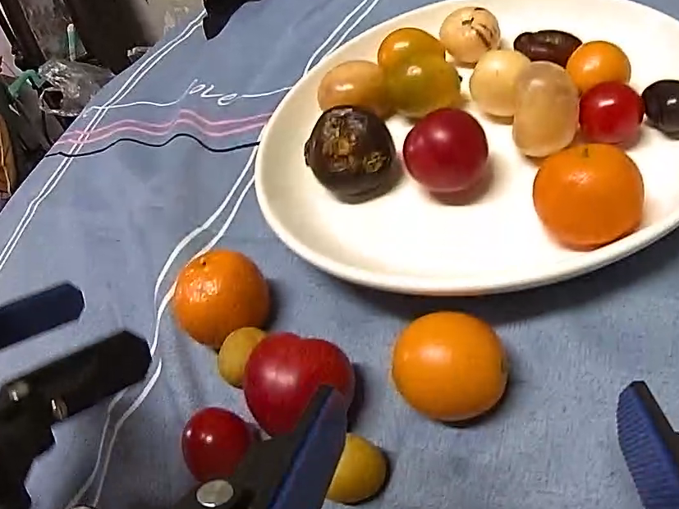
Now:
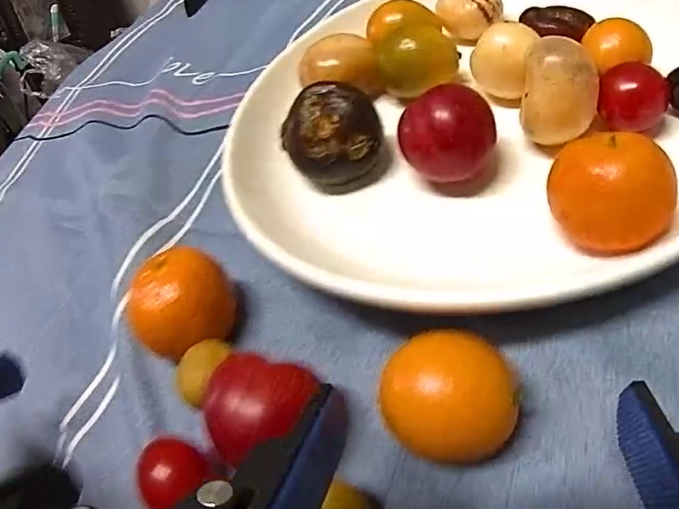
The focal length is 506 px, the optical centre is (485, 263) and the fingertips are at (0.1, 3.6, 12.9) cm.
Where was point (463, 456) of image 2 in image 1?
[460, 415]
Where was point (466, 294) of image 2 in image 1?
[464, 281]
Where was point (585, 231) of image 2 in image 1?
[564, 229]
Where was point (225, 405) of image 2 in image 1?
[263, 378]
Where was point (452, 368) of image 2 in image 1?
[451, 343]
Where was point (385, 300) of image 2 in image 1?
[397, 287]
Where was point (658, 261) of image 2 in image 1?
[625, 250]
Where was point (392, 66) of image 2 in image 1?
[400, 89]
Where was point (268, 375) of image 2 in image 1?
[299, 351]
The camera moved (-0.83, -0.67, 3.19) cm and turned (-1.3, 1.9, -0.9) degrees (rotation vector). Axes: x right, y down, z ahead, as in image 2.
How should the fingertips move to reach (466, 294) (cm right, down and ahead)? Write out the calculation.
Same point in image 1: (464, 281)
Lens distortion: small
Without the rotation = (464, 281) rotated by (1.3, -1.9, 0.9) degrees = (447, 269)
Shift in y = 269 − 294 = -25 px
Pixels from centre = 269 − 263 = 6 px
Depth = (focal length × move down − pixels from centre × move ahead) / shift = (506 × (-0.67) − 6 × 3.19) / (-25) = (-339.02 − 19.14) / (-25) = -358.16 / (-25) = 14.3 cm
Right of the camera = (x − centre x) × depth / focal length = (466 − 485) × 14.3 / 506 = -0.5 cm
Down from the camera = (y − centre y) × depth / focal length = (294 − 263) × 14.3 / 506 = 0.9 cm
Offset = (right, down, depth) − fingertips = (-0.5, 0.9, 14.3) − (0.1, 3.6, 12.9) = (-0.6, -2.7, 1.4) cm
Is that point where the fingertips would close? no
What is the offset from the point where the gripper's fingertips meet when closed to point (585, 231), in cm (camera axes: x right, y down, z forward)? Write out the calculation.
Same point in image 1: (564, 229)
Lens distortion: small
Without the rotation = (564, 229) rotated by (1.3, -1.9, 0.9) degrees = (548, 219)
Shift in x = 548 − 585 = -37 px
Pixels from centre = 548 − 485 = 63 px
Depth = (focal length × move right − pixels from centre × move ahead) / shift = (506 × (-0.83) − 63 × 3.19) / (-37) = (-419.98 − 200.97) / (-37) = -620.95 / (-37) = 16.8 cm
Right of the camera = (x − centre x) × depth / focal length = (585 − 485) × 16.8 / 506 = 3.3 cm
Down from the camera = (y − centre y) × depth / focal length = (231 − 263) × 16.8 / 506 = -1.1 cm
Offset = (right, down, depth) − fingertips = (3.3, -1.1, 16.8) − (0.1, 3.6, 12.9) = (3.2, -4.7, 3.9) cm
Is that point where the fingertips would close? no
